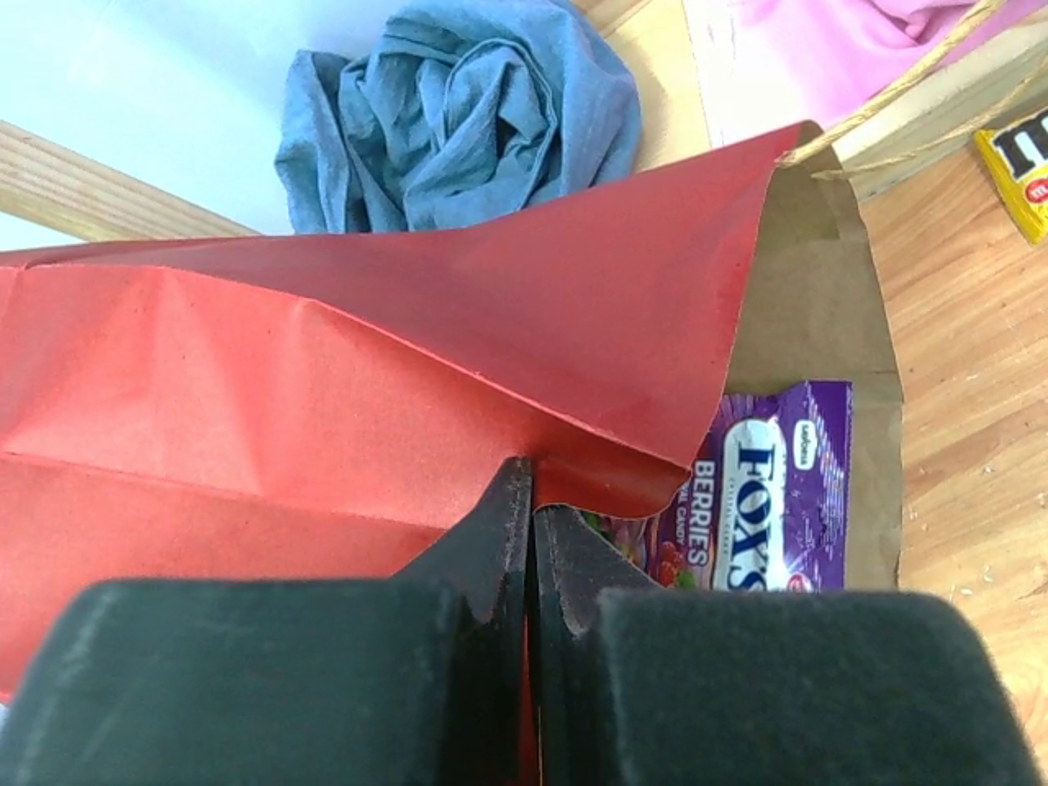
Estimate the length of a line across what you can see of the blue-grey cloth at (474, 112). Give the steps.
Physical size ≈ 23.2 cm
Edge pixels: (283, 121), (640, 105)
Size in pixels = √((640 - 283)² + (121 - 105)²) = 357 px
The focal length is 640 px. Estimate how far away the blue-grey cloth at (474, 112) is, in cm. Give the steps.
Depth = focal length × physical size / size in pixels = 640 × 23.2 / 357 = 41.6 cm
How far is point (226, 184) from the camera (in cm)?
53.3
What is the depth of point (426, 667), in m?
0.034
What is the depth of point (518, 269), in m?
0.170
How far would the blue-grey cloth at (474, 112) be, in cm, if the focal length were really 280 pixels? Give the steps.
Depth = focal length × physical size / size in pixels = 280 × 23.2 / 357 = 18.2 cm
